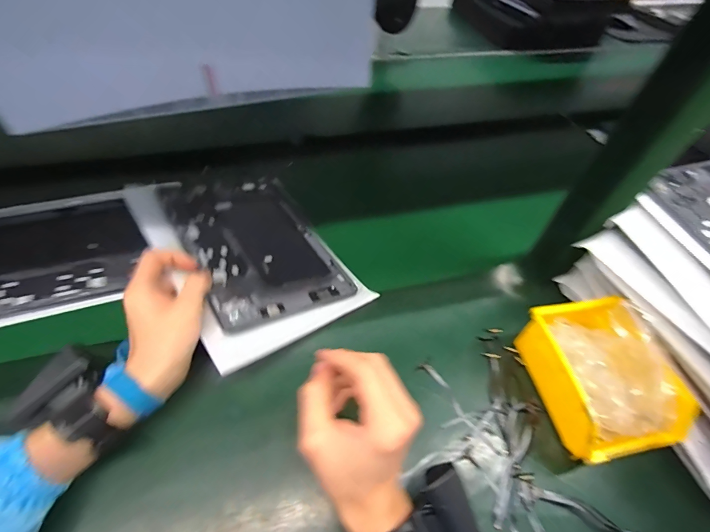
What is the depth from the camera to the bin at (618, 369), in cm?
35.4
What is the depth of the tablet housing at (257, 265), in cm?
45.7
